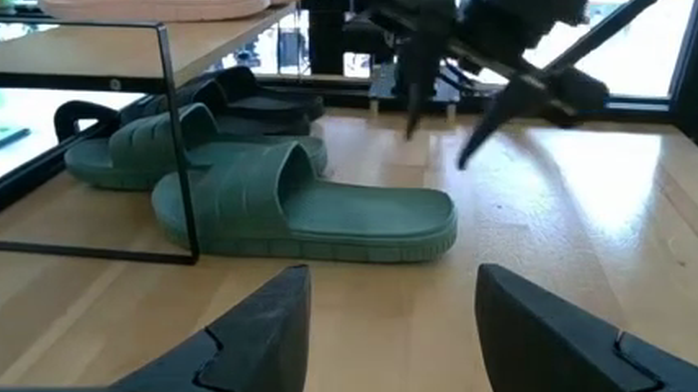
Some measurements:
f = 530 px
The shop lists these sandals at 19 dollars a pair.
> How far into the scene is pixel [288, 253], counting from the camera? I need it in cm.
about 41.3 centimetres
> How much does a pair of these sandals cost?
A pair costs 19 dollars.
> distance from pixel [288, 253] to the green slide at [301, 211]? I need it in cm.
about 3.7 centimetres
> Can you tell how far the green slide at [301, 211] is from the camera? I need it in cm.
about 42.8 centimetres
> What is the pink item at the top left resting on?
It is resting on a raised wooden shelf with a black metal frame.
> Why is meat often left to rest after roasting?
Resting lets the juices settle so that less runs out when the meat is cut.
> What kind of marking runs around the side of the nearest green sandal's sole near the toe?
The side of the sole has a band of fine ridges.
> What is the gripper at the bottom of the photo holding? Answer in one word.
Nothing
